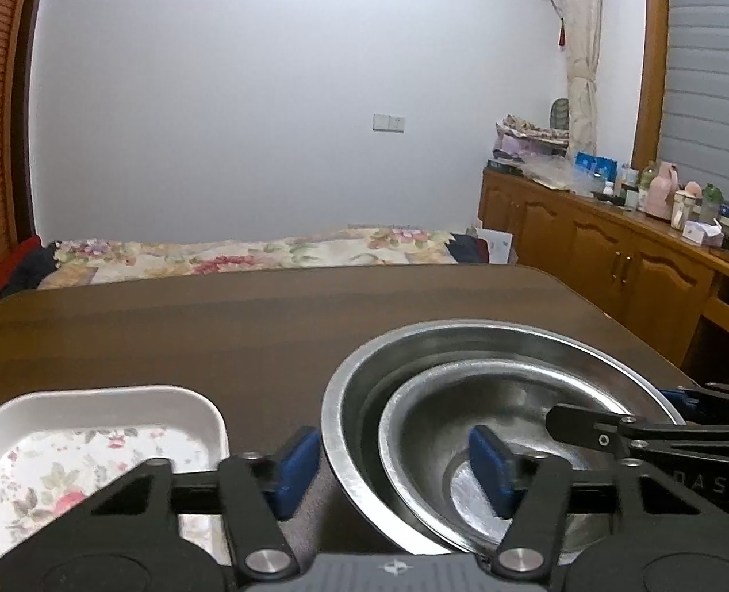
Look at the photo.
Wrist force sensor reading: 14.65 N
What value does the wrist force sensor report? 14.65 N
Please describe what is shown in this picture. A black gripper with blue-tipped fingers is positioned over a dark brown table bearing two nested metal bowls and a white floral tray, with a flower-patterned cover, a wooden cabinet and a pale wall in the background.
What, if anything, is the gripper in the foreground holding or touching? The gripper does not appear to be holding anything between its open fingers.
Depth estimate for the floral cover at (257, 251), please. Around 1.38m.
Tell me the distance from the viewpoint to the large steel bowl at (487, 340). I'd say 0.22m.
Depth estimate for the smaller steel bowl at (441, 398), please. 0.20m or so.
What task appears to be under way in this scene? Possibly nesting or separating metal bowls
